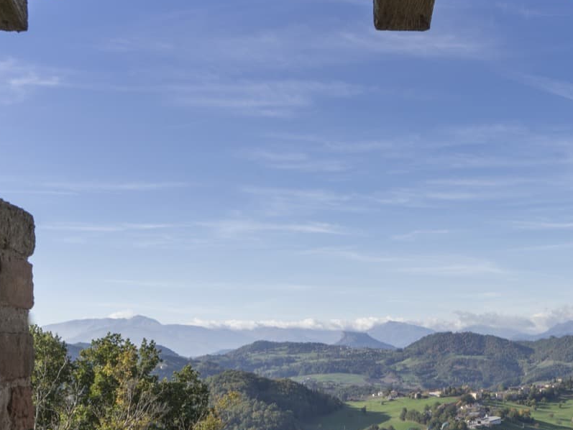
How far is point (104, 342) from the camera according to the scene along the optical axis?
20.8 metres

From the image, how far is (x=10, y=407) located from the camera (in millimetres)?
1979

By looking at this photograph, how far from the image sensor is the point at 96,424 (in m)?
18.7

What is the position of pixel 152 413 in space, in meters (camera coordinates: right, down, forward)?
(-3.47, 5.22, 18.55)

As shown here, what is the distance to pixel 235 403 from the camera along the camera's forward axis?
806 inches

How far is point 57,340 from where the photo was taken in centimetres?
2136

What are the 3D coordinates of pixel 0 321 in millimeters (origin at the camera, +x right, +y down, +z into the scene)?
(-754, 289, 1967)

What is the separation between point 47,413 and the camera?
18.4 meters

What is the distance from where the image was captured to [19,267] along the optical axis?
6.96ft

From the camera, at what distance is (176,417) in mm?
20581

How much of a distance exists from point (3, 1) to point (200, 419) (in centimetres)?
1977

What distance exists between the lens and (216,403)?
66.3ft

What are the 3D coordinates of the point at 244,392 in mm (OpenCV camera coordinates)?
(-4219, 18662, 72852)
